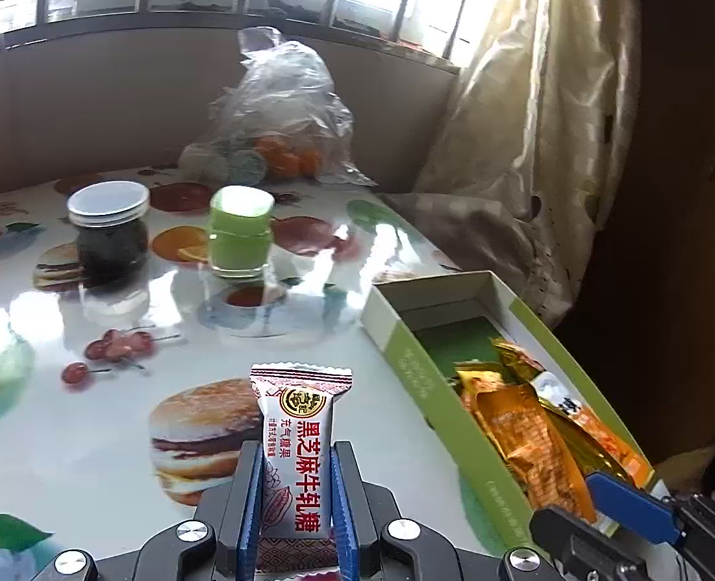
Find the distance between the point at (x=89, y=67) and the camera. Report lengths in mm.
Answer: About 374 mm
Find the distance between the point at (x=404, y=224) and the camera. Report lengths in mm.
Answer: About 494 mm
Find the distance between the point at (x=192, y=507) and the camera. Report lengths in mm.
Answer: About 167 mm
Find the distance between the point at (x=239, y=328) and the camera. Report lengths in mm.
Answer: About 278 mm
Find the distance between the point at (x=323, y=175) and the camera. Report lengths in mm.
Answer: About 487 mm
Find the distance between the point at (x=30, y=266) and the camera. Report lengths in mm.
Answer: About 266 mm
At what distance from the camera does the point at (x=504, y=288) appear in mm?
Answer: About 363 mm
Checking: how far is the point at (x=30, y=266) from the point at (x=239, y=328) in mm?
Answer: About 208 mm
